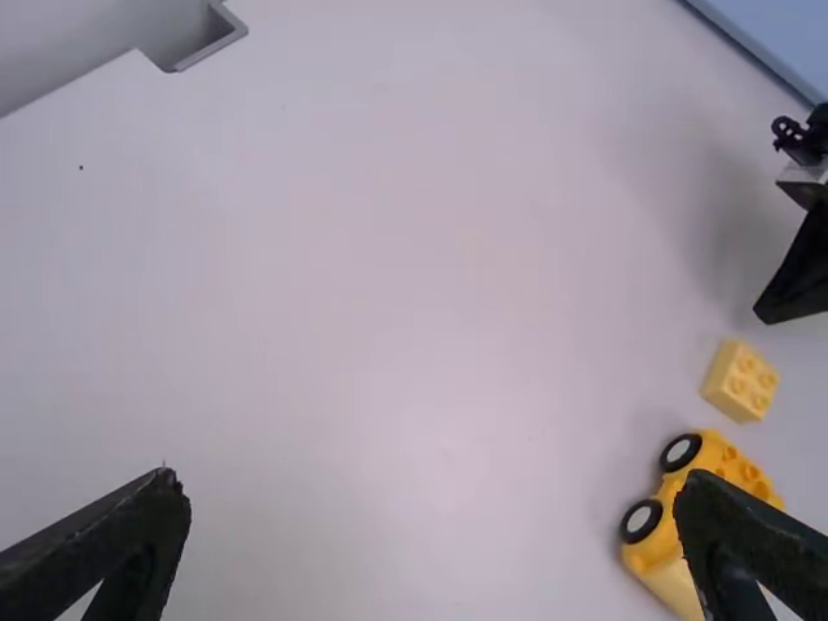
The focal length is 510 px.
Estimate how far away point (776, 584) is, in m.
0.069
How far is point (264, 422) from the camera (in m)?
0.261
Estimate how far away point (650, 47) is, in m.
0.422
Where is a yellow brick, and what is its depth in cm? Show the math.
Pixel: (740, 384)
Edges: (727, 414), (756, 352)
Apparent span = √((756 - 727)² + (414 - 352)²) = 68 px
Physical span ≈ 4.3 cm
Distance from the camera = focal length × physical span / apparent span = 510 × 4.3 / 68 = 32.2 cm
